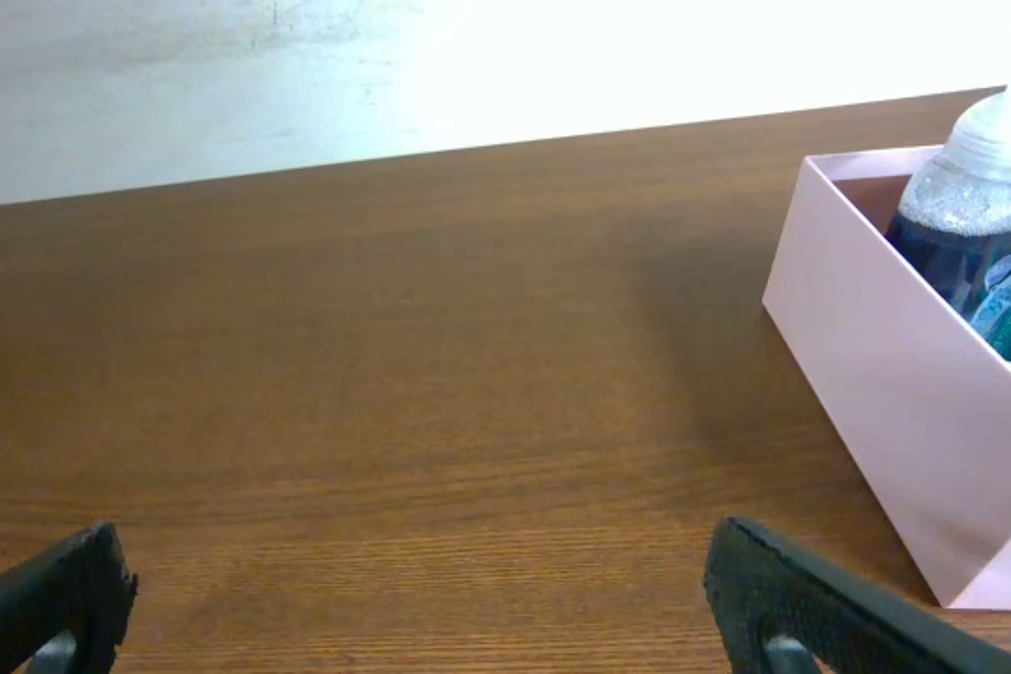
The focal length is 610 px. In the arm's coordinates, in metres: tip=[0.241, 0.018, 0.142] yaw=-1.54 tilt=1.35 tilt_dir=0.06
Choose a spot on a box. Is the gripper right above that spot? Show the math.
Box: at (916, 386)
Where the gripper would land: below the image
Error right in the image ~ 0.177 m
Error up in the image ~ 0.114 m
Image right, in the arm's axes = (cos(yaw), sin(yaw)) = (cos(-1.54), sin(-1.54)) = (0.031, -1.000)
Image up, in the arm's axes = (-sin(yaw), cos(yaw)) = (1.000, 0.031)
Move = error right * image right + error up * image up = 0.177 * (0.031, -1.000) + 0.114 * (1.000, 0.031) = (0.119, -0.173) m
Target = tip + move = (0.241, 0.018) + (0.119, -0.173) = (0.360, -0.155) m
Distance to move = sqrt(0.119**2 + (-0.173)**2) = 0.210 m
Lined up (within 0.02 m)? 0.210 >= 0.02, so no
